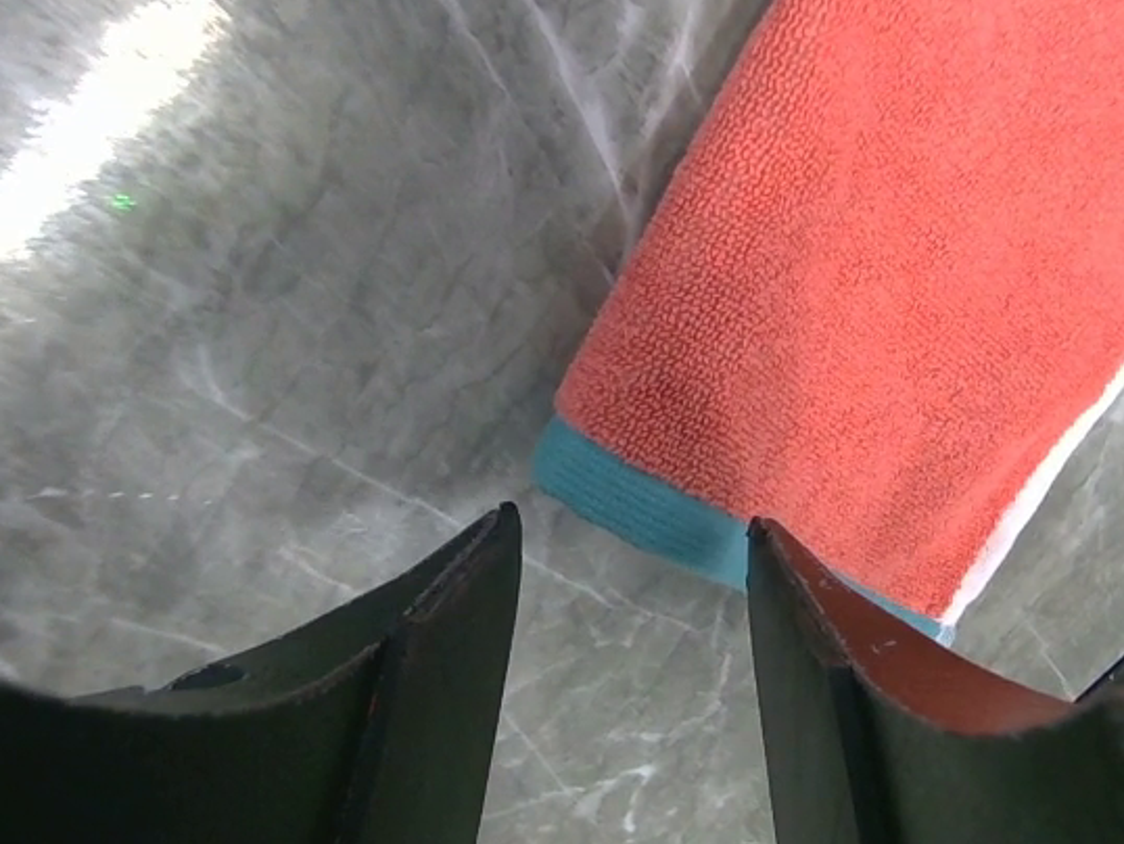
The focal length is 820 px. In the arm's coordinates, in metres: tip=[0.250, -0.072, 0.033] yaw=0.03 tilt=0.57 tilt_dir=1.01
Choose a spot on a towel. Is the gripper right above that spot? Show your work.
Towel: pixel (976, 157)
Spot straight below the gripper: (626, 521)
Gap right in the picture ≈ 0.077 m
Gap up in the picture ≈ 0.062 m
Picture right, in the arm's axes = (cos(yaw), sin(yaw)) = (cos(0.03), sin(0.03)) = (1.000, 0.030)
Picture up, in the arm's axes = (-sin(yaw), cos(yaw)) = (-0.030, 1.000)
Move = gap right × picture right + gap up × picture up = 0.077 × (1.000, 0.030) + 0.062 × (-0.030, 1.000) = (0.075, 0.064) m
Goal = tip + move = (0.250, -0.072) + (0.075, 0.064) = (0.325, -0.008) m
Distance to move = √(0.075² + 0.064²) = 0.099 m
Lined up (within 0.02 m)? 0.099 ≥ 0.02, so no
